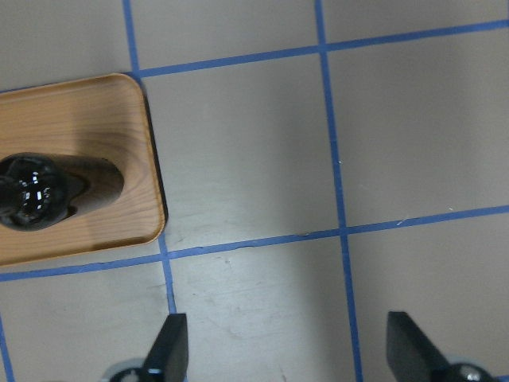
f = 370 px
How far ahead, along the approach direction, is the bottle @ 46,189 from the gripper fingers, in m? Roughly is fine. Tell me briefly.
Close to 0.16 m.

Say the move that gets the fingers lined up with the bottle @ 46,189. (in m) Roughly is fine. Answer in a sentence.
Go 0.19 m to the left and 0.04 m up.

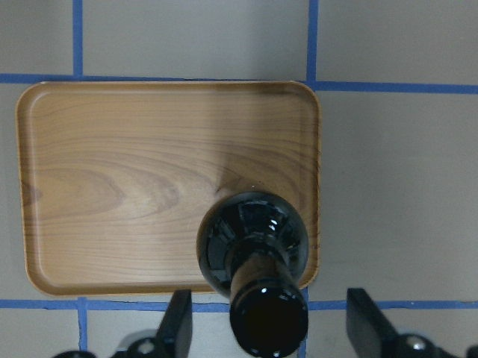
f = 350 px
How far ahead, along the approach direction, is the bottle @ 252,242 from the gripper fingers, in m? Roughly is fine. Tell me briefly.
Close to 0.04 m.

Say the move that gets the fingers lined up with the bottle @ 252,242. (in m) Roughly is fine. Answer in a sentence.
Go 0.01 m to the left and 0.02 m up.

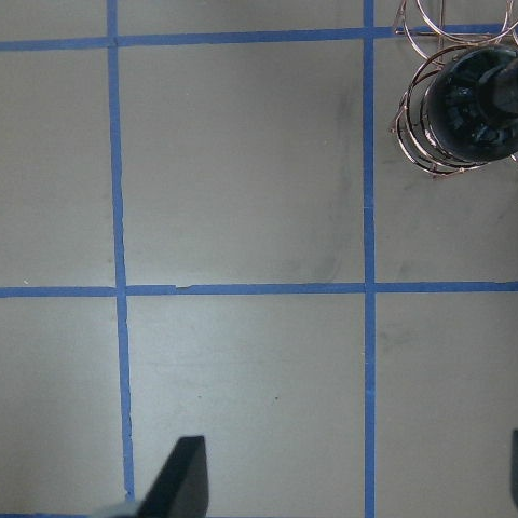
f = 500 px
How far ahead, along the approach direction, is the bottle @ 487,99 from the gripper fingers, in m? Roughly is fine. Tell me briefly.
Close to 0.12 m.

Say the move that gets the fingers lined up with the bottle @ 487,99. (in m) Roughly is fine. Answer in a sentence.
Go 0.08 m to the right and 0.13 m up.

